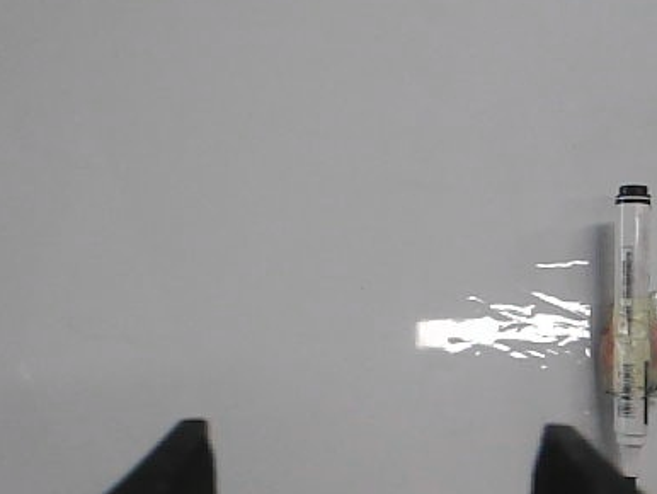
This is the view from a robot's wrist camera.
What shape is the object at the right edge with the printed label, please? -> Long, thin and cylindrical
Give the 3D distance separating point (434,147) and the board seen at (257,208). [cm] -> 9.1
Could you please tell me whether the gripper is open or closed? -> It's open
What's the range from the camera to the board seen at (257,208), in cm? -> 40.6
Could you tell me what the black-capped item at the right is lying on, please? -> A smooth, shiny grey surface
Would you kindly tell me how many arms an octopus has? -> Eight
